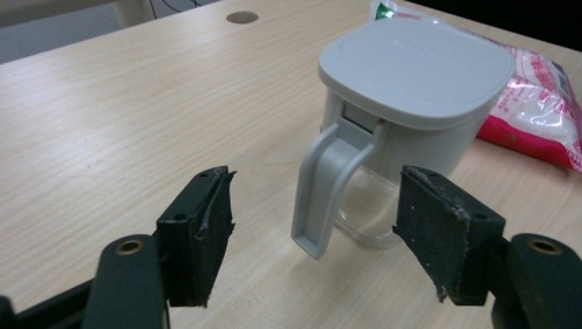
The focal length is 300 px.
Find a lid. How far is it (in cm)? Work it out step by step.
Location: (419, 71)
Edges: (333, 42), (491, 99)
Span in the image = √((491 − 333)² + (99 − 42)²) = 168 px
Actual span ≈ 7.2 cm
Distance from the camera = focal length × actual span ÷ span in the image = 300 × 7.2 ÷ 168 = 12.9 cm
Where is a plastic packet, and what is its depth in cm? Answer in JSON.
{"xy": [531, 125], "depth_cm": 23.3}
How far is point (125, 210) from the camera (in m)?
0.212
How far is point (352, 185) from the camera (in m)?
0.231
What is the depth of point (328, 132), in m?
0.133
